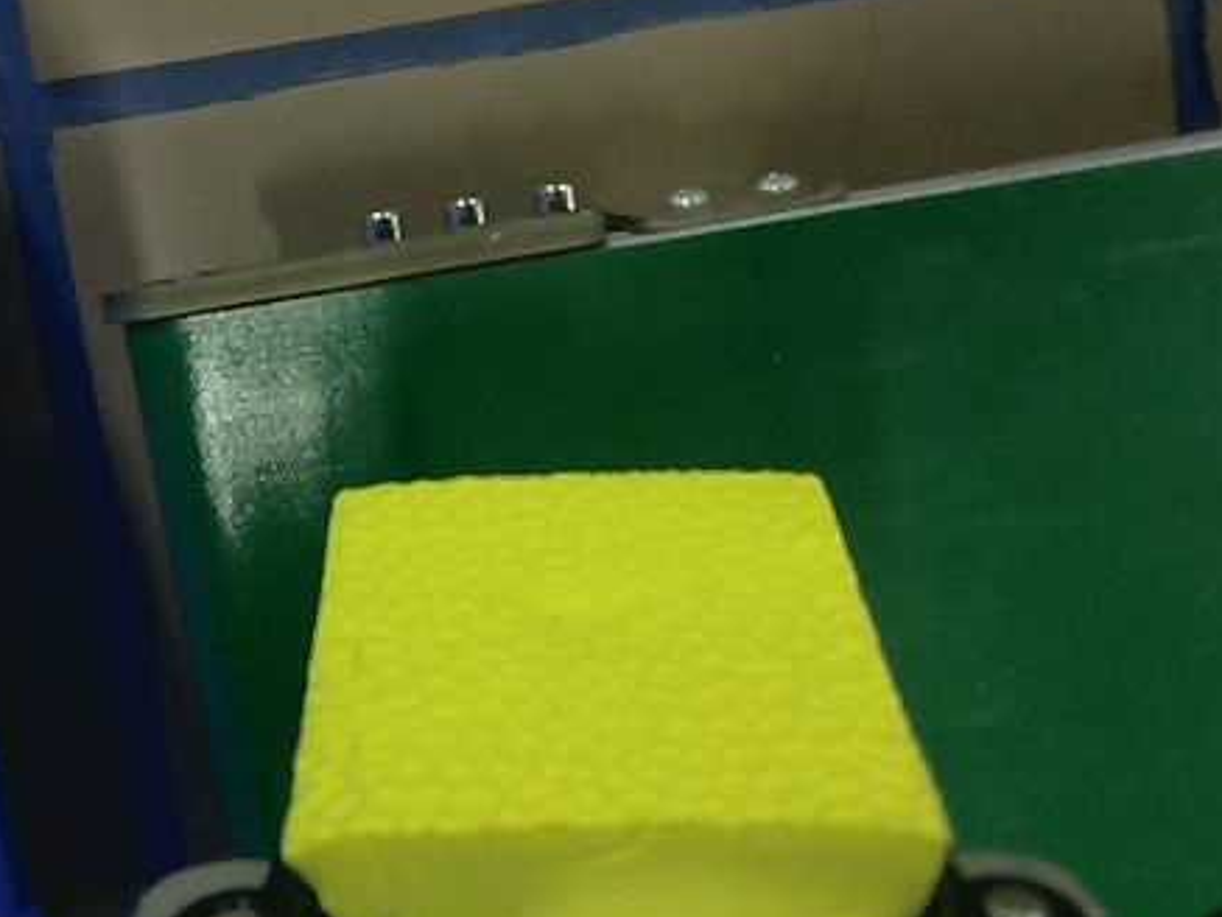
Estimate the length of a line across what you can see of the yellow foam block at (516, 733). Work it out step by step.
Physical size ~ 5.7 cm
Opposite edges: (303, 733), (910, 733)
Size in pixels = 910 - 303 = 607 px
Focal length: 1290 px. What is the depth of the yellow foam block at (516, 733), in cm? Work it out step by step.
Depth = focal length * physical size / size in pixels = 1290 * 5.7 / 607 = 12.1 cm
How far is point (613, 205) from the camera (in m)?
0.271
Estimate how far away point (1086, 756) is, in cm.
21.3
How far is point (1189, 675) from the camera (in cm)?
21.1
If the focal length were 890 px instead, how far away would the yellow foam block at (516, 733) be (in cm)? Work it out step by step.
Depth = focal length * physical size / size in pixels = 890 * 5.7 / 607 = 8.4 cm
